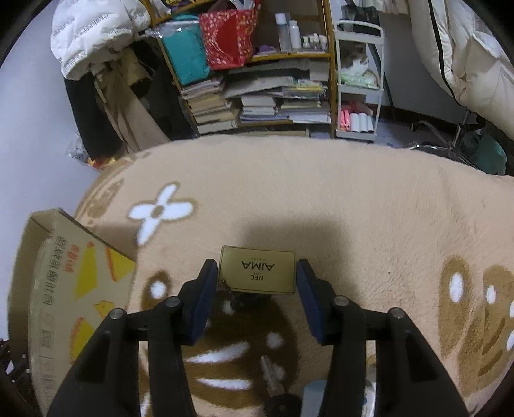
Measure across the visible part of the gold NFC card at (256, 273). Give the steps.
Physical span ≈ 2.7 cm
Edge pixels: (255, 293), (259, 249)
Span in the image = √((259 - 255)² + (293 - 249)²) = 44 px
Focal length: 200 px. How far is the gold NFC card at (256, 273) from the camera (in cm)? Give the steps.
Distance from the camera = focal length × physical span / span in the image = 200 × 2.7 / 44 = 12.3 cm
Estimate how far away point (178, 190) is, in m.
0.238
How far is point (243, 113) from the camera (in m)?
0.838
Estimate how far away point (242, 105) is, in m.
0.821
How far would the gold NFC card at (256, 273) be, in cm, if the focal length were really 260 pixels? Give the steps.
Distance from the camera = focal length × physical span / span in the image = 260 × 2.7 / 44 = 16.0 cm
